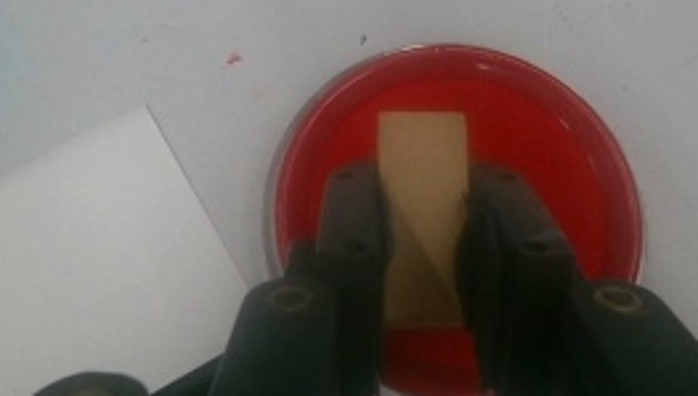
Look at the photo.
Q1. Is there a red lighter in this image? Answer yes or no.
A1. no

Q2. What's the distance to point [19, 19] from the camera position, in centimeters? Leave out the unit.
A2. 14.5

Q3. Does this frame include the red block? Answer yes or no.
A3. no

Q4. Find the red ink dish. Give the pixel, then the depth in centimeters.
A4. [563, 190], 12.2 cm

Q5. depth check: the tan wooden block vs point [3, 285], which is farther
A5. point [3, 285]

